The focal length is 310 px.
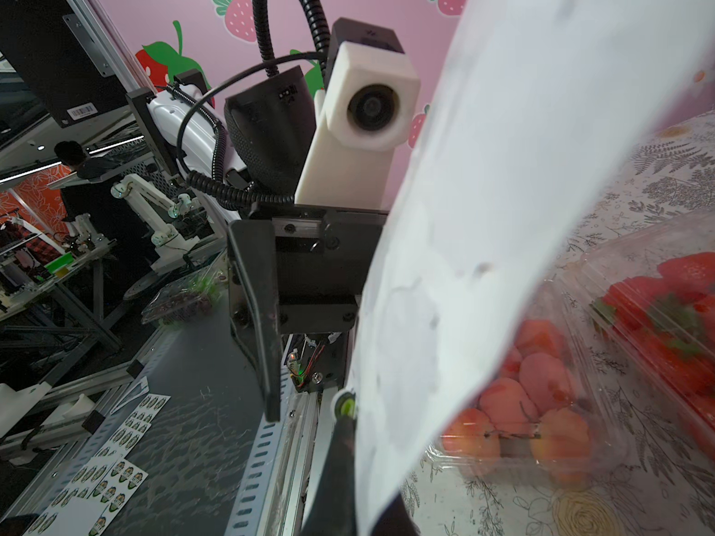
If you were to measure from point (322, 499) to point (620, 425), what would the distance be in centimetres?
29.8

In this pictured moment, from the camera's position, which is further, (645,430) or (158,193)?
(158,193)

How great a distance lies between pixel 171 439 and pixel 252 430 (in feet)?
0.49

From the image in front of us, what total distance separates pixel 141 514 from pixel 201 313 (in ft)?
1.39

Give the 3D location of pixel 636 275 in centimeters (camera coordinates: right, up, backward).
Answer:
(25.0, -0.6, -27.7)

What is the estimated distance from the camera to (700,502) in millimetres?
204

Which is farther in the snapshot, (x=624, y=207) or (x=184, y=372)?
(x=184, y=372)

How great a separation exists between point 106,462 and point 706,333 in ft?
2.37

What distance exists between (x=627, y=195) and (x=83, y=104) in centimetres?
105.2

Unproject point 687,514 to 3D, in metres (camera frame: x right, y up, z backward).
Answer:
(0.212, -0.148, -0.203)

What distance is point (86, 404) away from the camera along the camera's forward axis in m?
0.63

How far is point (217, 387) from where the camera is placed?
1.661ft

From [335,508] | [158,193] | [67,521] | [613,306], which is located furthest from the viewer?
[158,193]

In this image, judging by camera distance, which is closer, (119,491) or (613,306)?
(613,306)

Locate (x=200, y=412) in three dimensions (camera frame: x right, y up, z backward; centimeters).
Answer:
(-24.3, -20.7, -47.8)

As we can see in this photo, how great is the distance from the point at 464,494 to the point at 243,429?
28.6 centimetres

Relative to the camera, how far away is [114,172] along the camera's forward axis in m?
0.72

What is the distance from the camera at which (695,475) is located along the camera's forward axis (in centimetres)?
21.4

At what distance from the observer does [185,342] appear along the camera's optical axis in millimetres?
681

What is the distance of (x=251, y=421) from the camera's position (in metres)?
0.42

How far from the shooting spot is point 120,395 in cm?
62.8

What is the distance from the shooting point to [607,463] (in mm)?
237

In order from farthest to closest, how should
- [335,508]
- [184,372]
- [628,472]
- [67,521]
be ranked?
1. [184,372]
2. [67,521]
3. [628,472]
4. [335,508]
